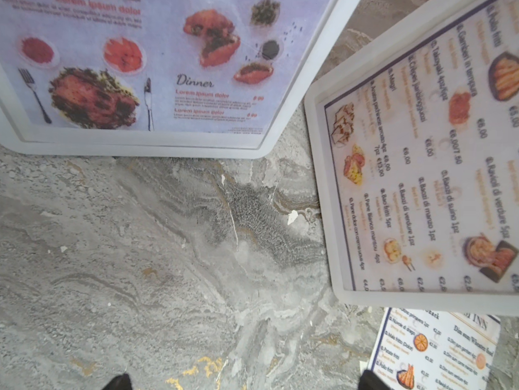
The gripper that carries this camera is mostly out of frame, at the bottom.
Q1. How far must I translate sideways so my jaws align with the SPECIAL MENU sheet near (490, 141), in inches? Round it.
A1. right by 5 in

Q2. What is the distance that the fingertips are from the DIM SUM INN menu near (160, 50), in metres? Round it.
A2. ~0.13 m

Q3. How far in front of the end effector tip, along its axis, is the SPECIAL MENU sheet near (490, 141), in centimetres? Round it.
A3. ~8 cm

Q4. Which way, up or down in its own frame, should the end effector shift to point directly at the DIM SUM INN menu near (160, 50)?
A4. up

